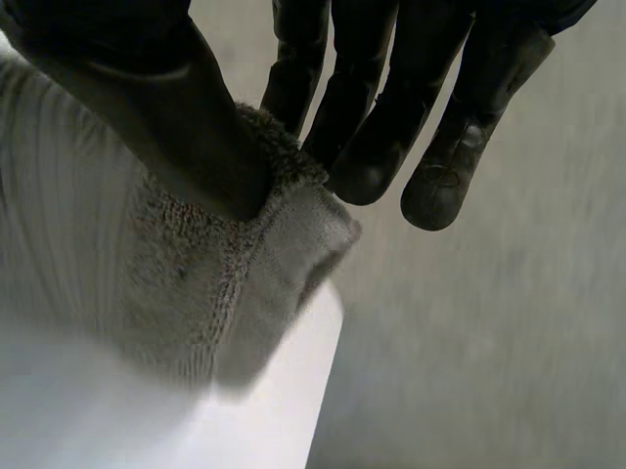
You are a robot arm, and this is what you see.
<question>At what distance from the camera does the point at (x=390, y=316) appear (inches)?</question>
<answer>It's about 25.6 in away.</answer>
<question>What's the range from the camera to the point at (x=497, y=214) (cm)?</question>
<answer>Depth: 55.6 cm.</answer>
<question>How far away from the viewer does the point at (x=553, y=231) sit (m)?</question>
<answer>Roughly 0.541 m from the viewpoint.</answer>
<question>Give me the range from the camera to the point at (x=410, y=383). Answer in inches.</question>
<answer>Maybe 26.8 in.</answer>
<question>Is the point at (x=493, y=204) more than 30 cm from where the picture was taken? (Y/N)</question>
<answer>Y</answer>
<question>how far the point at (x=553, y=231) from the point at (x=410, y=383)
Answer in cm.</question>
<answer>It's about 34.6 cm.</answer>
